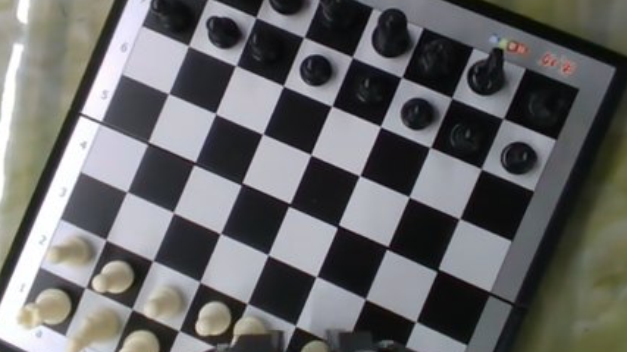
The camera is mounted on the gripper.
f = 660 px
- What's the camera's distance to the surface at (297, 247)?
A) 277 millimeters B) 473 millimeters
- A
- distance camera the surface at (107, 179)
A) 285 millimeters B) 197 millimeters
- A
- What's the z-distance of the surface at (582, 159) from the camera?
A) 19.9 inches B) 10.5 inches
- B
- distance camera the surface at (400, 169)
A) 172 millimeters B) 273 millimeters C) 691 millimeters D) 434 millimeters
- B
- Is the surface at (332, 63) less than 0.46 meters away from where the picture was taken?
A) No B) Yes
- B
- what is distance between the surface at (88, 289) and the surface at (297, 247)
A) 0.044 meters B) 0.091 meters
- B
